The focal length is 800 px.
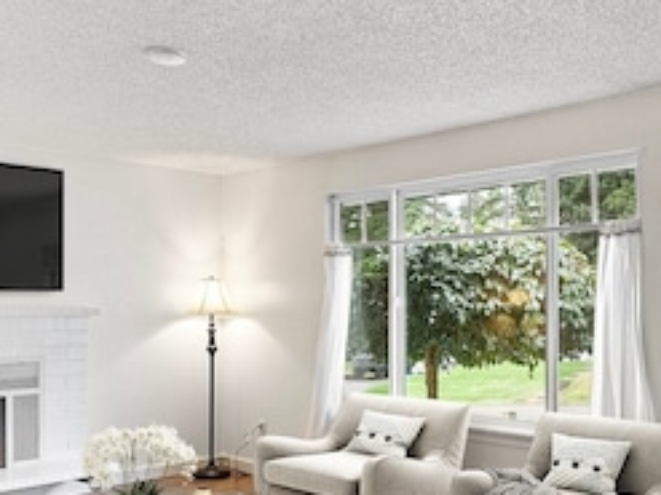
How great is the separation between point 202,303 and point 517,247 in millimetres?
2824

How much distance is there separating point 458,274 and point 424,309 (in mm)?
411

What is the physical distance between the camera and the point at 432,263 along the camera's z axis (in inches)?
212

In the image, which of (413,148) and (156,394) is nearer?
(413,148)

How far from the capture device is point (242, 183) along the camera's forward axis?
6.87 meters

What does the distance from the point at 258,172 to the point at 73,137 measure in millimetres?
1489

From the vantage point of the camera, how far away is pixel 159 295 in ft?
21.8

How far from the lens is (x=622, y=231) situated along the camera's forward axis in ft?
13.5

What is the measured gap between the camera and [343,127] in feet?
16.9

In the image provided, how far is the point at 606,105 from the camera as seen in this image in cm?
429

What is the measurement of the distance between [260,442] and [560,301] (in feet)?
6.56

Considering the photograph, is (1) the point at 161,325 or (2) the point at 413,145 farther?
(1) the point at 161,325

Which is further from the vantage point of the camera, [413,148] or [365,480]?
[413,148]

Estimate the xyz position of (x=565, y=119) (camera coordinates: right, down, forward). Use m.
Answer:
(1.35, -0.72, 4.49)

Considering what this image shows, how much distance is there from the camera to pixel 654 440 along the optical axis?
3521 mm

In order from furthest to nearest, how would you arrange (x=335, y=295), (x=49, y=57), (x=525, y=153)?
1. (x=335, y=295)
2. (x=525, y=153)
3. (x=49, y=57)

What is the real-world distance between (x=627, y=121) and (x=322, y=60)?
5.39 feet

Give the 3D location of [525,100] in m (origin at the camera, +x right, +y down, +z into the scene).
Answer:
(1.08, -0.79, 4.38)

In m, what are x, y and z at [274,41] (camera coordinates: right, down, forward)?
(-0.21, -0.86, 3.64)

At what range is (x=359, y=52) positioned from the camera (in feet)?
12.2

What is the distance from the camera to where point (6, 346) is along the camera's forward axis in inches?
229

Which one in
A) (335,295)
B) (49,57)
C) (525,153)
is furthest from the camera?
(335,295)

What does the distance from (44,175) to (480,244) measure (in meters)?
3.16
